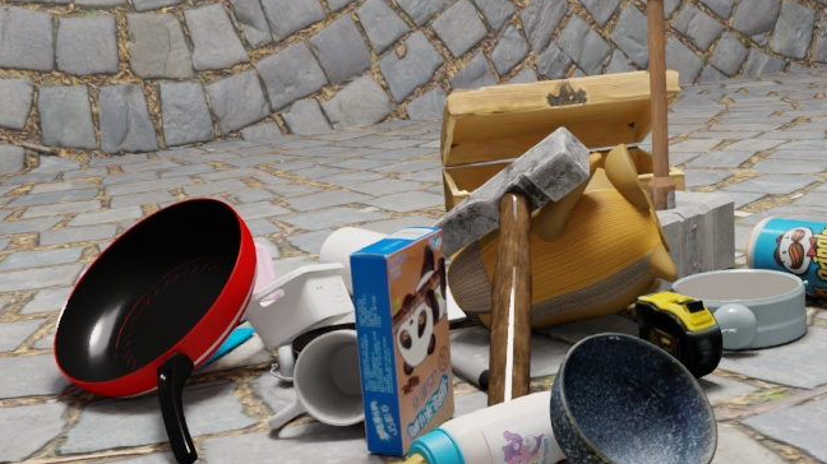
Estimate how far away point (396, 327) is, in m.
0.843
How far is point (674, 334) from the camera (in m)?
0.918
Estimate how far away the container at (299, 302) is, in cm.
110.3
